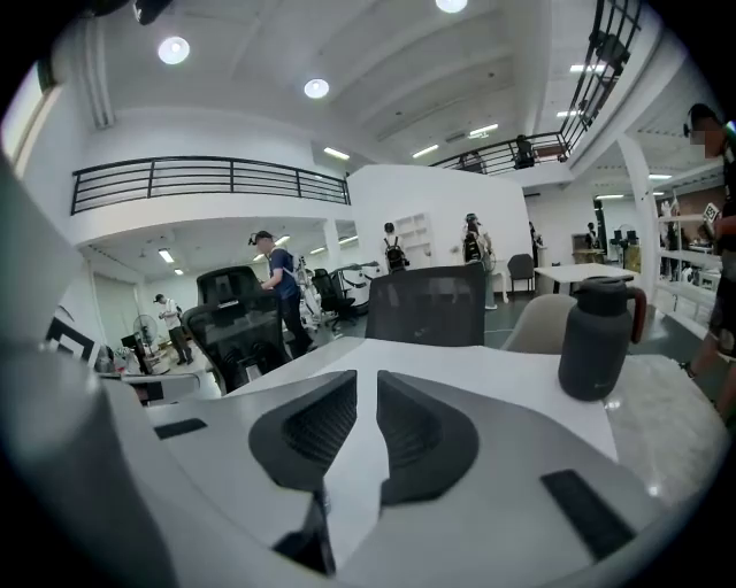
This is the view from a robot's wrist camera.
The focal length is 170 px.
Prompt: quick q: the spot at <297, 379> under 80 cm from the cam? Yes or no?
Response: Yes

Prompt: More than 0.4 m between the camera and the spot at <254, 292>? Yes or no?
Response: Yes

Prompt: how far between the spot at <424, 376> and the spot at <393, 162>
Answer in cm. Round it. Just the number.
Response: 687

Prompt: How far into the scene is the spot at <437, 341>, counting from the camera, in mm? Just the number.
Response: 540

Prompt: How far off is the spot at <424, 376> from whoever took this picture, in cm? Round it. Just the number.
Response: 40

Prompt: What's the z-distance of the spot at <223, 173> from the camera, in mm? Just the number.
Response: 2338

